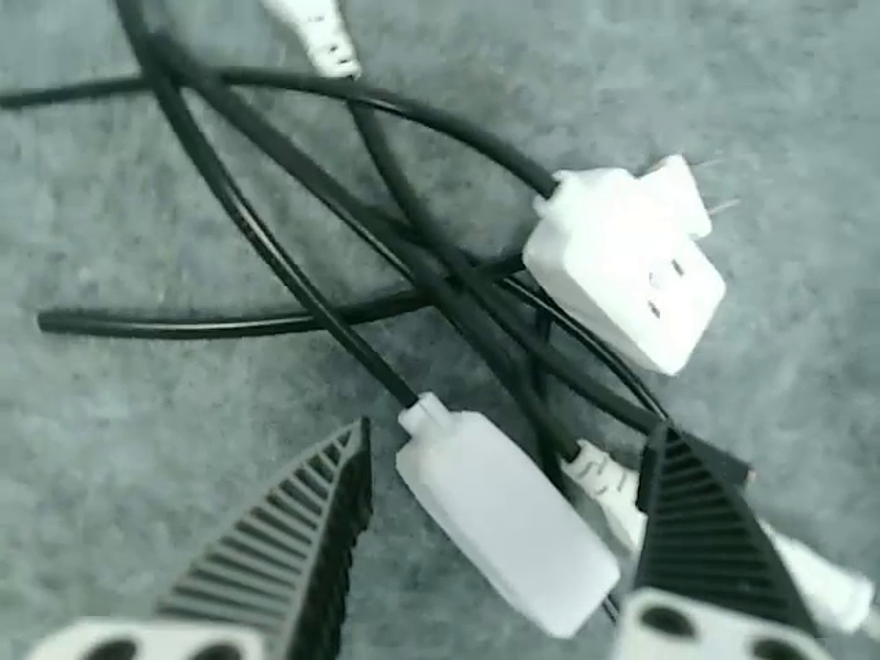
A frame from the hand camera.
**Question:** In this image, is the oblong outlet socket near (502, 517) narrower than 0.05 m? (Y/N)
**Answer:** Y

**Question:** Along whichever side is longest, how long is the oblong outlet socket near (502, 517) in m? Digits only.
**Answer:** 0.054

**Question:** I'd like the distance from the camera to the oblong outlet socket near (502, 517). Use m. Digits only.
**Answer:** 0.123

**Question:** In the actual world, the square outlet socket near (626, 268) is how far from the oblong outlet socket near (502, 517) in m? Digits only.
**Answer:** 0.060

